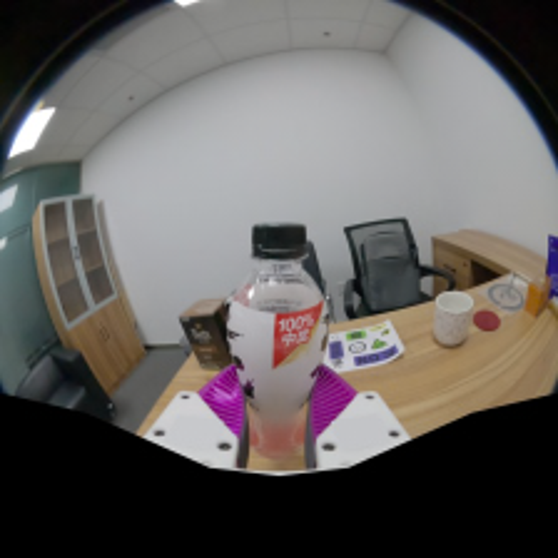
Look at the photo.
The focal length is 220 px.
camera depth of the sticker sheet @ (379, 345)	41.1 centimetres
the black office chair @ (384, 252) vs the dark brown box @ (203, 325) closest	The dark brown box
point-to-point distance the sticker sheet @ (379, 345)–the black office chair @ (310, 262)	95.7 centimetres
